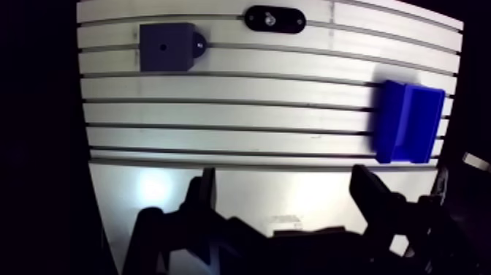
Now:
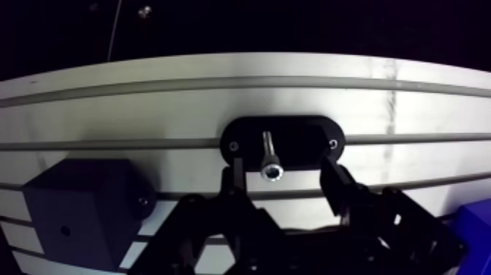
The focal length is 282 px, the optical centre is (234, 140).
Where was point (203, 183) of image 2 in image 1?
[233, 37]
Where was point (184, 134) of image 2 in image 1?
[226, 12]
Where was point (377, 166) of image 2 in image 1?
[325, 39]
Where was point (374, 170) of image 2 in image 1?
[323, 41]
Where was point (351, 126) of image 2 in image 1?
[309, 16]
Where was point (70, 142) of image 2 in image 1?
[157, 16]
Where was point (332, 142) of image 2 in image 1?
[299, 21]
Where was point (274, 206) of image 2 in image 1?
[269, 54]
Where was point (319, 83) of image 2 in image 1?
out of view
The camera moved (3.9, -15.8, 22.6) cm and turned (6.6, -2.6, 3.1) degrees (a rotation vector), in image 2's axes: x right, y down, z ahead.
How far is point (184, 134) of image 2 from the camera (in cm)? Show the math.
Match in image 1: (226, 12)
Lens distortion: too large to triangulate
Estimated depth: about 23.4 cm
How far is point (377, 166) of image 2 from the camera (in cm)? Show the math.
Match in image 1: (325, 39)
Lens distortion: too large to triangulate
Estimated depth: about 23.9 cm
